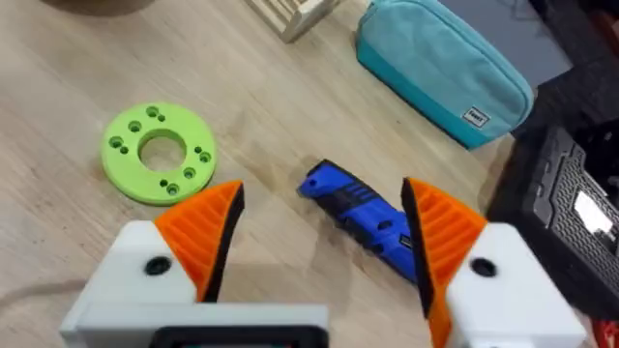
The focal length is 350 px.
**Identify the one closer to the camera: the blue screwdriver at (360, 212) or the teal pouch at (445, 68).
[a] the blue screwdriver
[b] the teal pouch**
[a]

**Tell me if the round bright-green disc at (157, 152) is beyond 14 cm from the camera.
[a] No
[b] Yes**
[b]

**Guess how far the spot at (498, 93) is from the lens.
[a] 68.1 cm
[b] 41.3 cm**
[b]

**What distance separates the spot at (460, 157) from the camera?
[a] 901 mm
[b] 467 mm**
[b]

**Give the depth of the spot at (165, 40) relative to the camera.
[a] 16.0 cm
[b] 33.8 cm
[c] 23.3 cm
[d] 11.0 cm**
[b]

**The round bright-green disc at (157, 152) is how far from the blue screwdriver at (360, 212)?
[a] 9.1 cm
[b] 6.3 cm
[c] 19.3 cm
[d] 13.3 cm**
[c]

